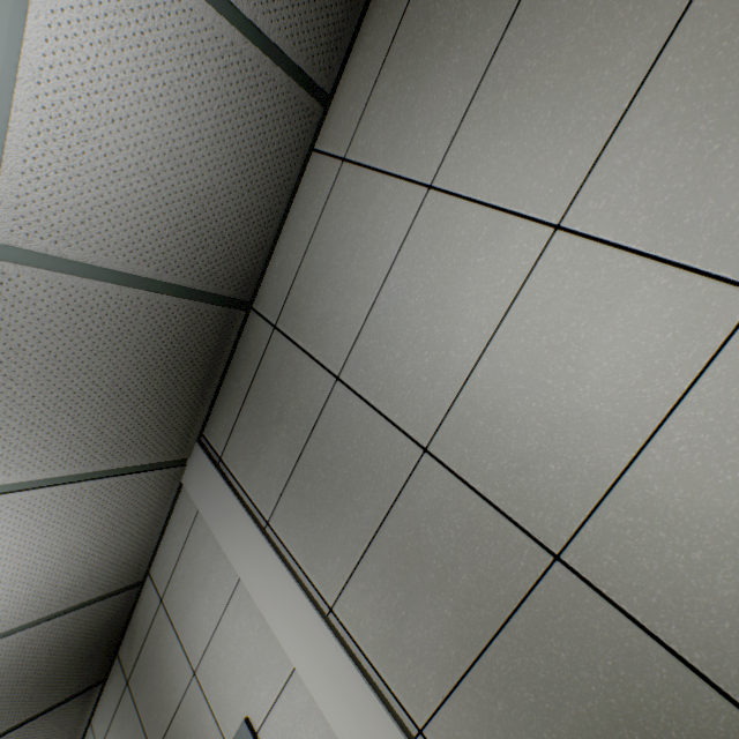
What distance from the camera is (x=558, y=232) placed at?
3.55ft

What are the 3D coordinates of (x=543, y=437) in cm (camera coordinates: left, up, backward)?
(-51, -20, -108)

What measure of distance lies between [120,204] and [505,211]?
1329 mm

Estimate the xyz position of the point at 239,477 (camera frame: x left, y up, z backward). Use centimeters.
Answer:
(68, -56, -192)

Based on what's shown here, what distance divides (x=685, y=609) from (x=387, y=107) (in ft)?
6.07

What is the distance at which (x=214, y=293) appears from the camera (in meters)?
1.75

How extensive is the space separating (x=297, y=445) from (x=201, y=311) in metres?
0.77

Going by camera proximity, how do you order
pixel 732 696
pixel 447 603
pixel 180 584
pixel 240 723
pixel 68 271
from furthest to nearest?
pixel 180 584 > pixel 240 723 > pixel 68 271 > pixel 447 603 > pixel 732 696

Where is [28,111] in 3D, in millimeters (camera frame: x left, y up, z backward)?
(976, 738, -1057)

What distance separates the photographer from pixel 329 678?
4.78 ft

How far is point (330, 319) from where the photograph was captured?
1.60 metres

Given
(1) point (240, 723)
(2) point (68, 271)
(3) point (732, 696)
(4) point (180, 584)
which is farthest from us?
(4) point (180, 584)

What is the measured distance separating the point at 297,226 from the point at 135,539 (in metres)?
2.04

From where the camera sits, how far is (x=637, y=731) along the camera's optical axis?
916 mm

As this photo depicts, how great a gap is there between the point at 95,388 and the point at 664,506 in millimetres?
2032

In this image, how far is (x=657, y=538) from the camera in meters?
0.91

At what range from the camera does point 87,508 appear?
6.10 ft

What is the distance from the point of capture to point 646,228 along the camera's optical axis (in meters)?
0.96

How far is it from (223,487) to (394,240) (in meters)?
1.51

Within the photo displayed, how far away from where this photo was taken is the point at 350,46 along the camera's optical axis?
160 centimetres

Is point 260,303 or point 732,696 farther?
point 260,303

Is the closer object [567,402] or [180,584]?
[567,402]

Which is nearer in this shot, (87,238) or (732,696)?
(732,696)
